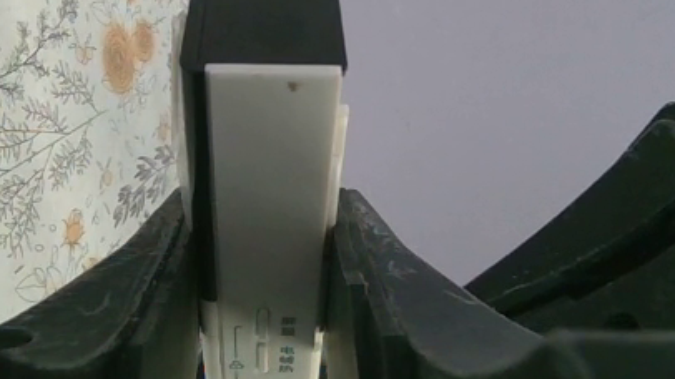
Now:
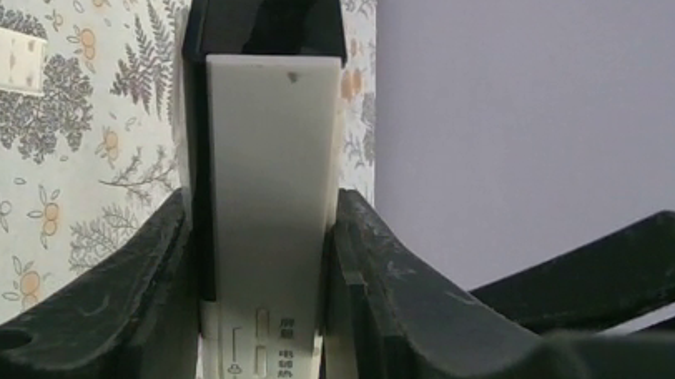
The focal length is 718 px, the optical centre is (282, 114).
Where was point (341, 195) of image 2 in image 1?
on the gripper
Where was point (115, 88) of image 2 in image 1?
out of view
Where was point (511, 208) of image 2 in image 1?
[412, 16]
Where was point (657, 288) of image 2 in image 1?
moved
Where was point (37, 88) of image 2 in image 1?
out of view
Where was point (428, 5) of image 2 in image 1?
out of view
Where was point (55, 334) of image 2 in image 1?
on the gripper
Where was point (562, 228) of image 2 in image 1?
[465, 30]
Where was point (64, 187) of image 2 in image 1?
out of view
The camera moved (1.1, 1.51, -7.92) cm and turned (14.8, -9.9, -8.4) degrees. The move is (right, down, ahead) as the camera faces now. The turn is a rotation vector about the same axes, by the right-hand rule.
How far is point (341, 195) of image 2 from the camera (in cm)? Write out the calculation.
Same point in image 1: it moves with the camera, so can't triangulate
Depth ≈ 13.4 cm
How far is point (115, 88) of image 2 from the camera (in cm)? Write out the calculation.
Same point in image 1: out of view, so can't triangulate
Depth ≈ 41.4 cm
